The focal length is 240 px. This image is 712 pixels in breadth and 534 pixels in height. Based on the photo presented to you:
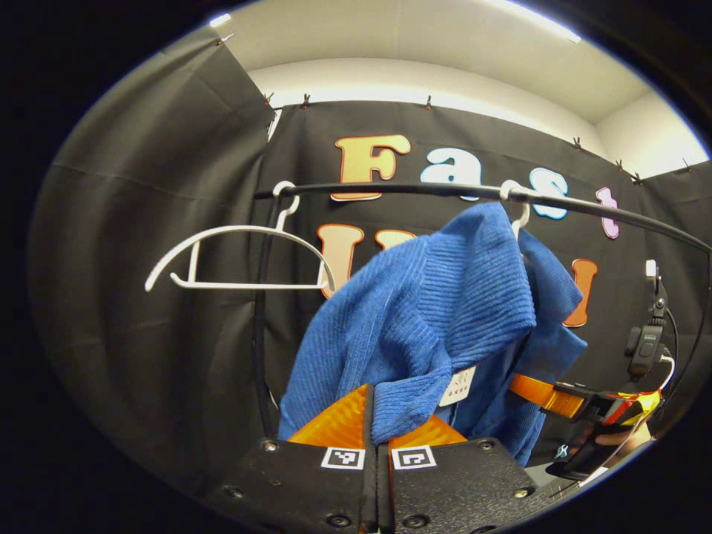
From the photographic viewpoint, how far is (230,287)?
293 mm

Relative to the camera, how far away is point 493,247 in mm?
153

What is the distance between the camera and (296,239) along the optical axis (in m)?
0.413

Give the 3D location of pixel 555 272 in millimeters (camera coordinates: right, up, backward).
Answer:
(224, -6, -199)

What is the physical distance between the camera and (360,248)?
0.785 metres

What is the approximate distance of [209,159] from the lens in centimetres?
59.1

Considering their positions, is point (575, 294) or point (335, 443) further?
point (575, 294)

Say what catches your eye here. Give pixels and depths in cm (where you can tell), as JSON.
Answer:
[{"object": "empty white hanger", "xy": [239, 256]}, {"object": "black rail", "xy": [425, 189], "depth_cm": 27.6}, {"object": "blue ribbed garment", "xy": [440, 311], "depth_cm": 16.2}]

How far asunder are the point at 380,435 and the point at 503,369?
26.0 centimetres

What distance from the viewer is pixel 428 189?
27.4 cm

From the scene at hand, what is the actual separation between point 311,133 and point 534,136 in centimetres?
97.1

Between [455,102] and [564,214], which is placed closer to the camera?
[564,214]

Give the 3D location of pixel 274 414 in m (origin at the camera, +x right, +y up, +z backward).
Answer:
(-0.370, -0.701, -0.783)

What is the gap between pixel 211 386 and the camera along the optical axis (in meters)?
0.653

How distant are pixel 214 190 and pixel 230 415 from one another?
0.942 m

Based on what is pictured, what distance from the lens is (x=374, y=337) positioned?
0.160 m

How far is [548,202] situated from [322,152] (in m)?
0.843

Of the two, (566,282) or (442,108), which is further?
(442,108)
